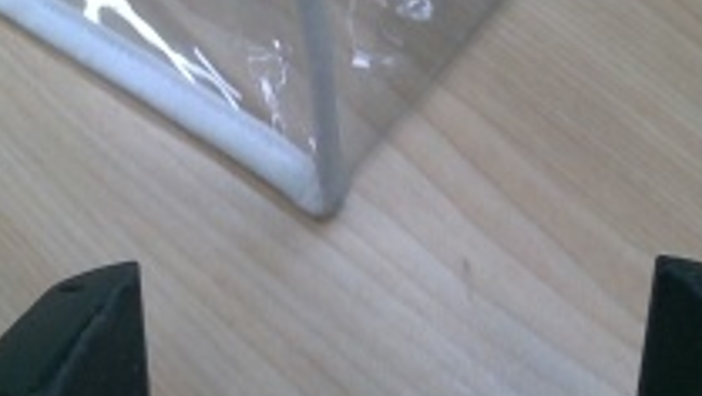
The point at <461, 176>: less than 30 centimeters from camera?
yes
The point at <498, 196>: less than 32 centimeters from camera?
yes
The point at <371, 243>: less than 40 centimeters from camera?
yes
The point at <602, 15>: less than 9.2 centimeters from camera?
no
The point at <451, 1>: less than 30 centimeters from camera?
yes
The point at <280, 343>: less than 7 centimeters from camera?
no
